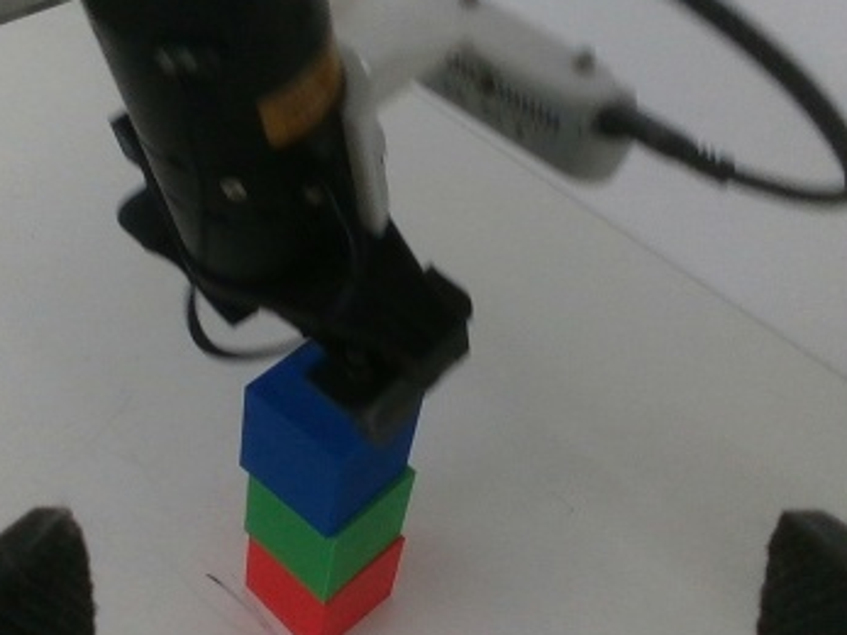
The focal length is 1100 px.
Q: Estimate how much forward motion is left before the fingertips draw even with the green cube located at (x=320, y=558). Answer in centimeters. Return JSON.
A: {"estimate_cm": 27.8}
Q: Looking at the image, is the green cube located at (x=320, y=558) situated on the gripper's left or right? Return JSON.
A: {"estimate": "left"}
